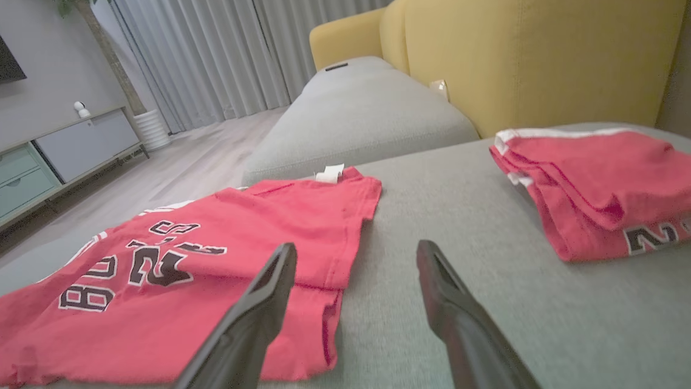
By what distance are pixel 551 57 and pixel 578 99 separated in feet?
0.315

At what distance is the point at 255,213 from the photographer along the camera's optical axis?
330 mm

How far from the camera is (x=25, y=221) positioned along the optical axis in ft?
6.837

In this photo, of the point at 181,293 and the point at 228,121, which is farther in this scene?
the point at 228,121

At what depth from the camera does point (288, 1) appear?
3351mm

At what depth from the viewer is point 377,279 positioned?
0.710ft

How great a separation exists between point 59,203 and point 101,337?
2.857 metres

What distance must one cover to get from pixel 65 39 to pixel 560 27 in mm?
3730

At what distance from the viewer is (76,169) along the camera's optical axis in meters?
2.128

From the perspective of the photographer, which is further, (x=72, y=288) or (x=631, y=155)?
(x=72, y=288)

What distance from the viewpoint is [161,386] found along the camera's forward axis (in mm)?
181

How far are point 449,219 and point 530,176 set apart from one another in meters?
0.071

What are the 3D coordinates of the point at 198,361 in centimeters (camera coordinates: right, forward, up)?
(-3.1, 6.0, -3.5)

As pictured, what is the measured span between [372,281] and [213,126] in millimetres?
3859

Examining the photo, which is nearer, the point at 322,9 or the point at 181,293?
the point at 181,293

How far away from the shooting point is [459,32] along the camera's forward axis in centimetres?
73.5

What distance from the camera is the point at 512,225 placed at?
9.30 inches

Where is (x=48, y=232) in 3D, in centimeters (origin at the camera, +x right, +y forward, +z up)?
(-177.7, 174.6, -22.3)

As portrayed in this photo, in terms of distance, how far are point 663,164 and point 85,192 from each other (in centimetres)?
314.0

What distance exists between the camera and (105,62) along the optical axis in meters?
3.089

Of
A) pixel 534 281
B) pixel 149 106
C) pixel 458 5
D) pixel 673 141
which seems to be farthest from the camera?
pixel 149 106

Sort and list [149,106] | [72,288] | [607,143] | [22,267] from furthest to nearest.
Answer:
1. [149,106]
2. [22,267]
3. [72,288]
4. [607,143]

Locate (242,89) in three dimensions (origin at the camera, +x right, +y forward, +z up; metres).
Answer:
(-1.223, 3.715, 1.233)
